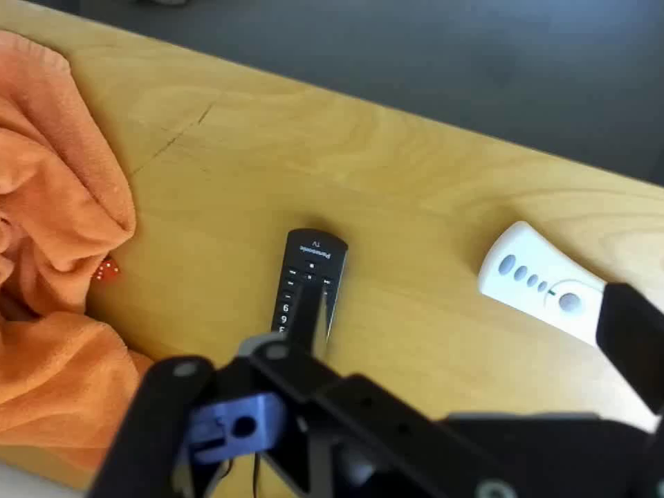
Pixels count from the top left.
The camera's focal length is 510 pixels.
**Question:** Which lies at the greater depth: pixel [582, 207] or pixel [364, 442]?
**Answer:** pixel [582, 207]

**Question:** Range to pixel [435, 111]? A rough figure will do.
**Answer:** 1.02 meters

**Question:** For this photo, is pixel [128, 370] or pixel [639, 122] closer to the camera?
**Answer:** pixel [128, 370]

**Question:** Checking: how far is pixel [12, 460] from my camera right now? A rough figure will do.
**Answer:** 0.57 meters

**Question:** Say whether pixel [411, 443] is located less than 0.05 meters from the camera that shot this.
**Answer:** no

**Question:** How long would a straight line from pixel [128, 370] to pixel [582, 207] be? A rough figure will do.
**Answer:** 0.41 meters

